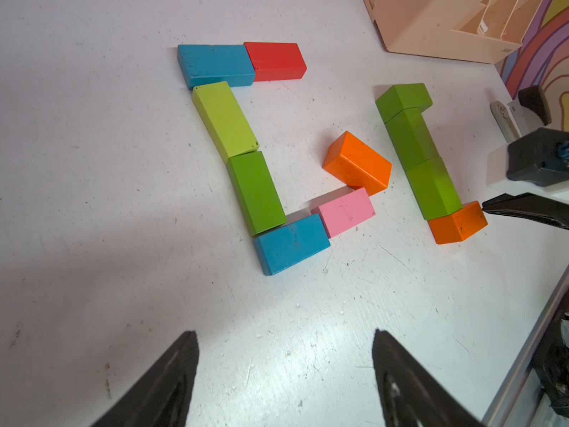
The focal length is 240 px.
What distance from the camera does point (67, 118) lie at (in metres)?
0.160

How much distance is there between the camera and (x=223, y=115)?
193 millimetres

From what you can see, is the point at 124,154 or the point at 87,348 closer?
the point at 87,348

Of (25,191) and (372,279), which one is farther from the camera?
(372,279)

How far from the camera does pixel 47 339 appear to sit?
0.132 meters

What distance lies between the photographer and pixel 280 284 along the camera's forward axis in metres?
0.194

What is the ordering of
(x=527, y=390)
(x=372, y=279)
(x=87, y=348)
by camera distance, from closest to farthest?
(x=87, y=348), (x=372, y=279), (x=527, y=390)

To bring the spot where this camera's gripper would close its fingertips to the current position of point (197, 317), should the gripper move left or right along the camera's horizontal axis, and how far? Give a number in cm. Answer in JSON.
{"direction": "left", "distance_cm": 5.9}

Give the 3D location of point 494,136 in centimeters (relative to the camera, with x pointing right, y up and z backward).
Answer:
(36.0, 12.5, -40.9)

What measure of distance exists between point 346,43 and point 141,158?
28.1 centimetres

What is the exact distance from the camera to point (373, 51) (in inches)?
12.76

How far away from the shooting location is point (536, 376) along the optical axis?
30.0cm

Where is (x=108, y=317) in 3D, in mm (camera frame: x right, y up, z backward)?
(-107, -59, -145)

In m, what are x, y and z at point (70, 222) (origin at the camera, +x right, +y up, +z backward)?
(-0.134, -0.005, -0.148)

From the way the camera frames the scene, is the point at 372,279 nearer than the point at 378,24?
Yes

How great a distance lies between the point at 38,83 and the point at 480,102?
0.581 m

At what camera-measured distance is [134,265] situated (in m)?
0.157

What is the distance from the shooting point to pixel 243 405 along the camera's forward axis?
0.163m

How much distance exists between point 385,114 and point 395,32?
0.115m

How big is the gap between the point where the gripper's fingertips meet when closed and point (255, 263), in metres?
0.097

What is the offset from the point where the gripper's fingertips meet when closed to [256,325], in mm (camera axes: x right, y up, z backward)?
(-21, -29, -83)

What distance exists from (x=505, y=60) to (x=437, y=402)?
0.729m

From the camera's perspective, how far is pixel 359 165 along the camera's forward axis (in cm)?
22.2

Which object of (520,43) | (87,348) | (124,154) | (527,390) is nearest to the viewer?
(87,348)

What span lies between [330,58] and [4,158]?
30.1 centimetres

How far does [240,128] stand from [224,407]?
0.189 meters

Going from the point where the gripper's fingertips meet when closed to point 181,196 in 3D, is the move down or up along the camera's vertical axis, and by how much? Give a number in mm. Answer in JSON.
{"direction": "up", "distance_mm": 61}
